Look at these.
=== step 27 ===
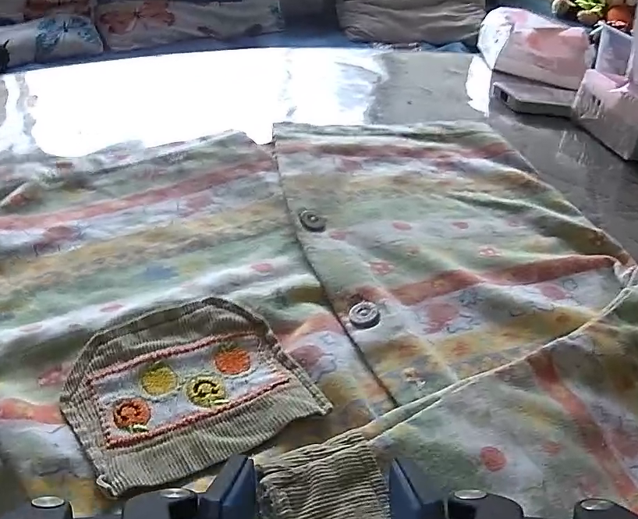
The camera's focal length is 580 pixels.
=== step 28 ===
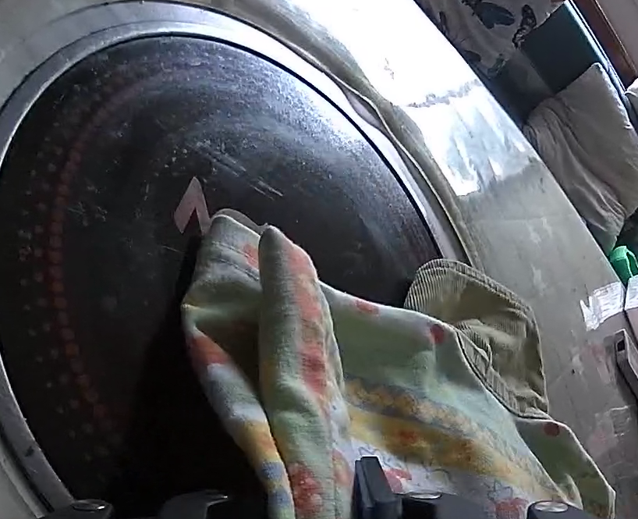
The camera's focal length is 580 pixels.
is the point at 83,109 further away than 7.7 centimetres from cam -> yes
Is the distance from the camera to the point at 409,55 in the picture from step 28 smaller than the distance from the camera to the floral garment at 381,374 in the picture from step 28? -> no
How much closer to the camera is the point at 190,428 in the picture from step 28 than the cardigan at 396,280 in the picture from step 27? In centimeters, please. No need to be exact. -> 11 centimetres
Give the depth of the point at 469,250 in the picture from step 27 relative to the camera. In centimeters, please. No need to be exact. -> 28 centimetres
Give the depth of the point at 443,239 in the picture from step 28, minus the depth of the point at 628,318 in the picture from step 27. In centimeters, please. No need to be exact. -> 7 centimetres
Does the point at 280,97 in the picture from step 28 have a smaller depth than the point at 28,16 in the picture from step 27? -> yes
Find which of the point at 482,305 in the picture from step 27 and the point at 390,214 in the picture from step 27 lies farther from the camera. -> the point at 390,214 in the picture from step 27
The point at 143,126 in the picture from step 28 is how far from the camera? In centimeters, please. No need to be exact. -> 19 centimetres
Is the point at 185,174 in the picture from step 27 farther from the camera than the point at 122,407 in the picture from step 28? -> yes
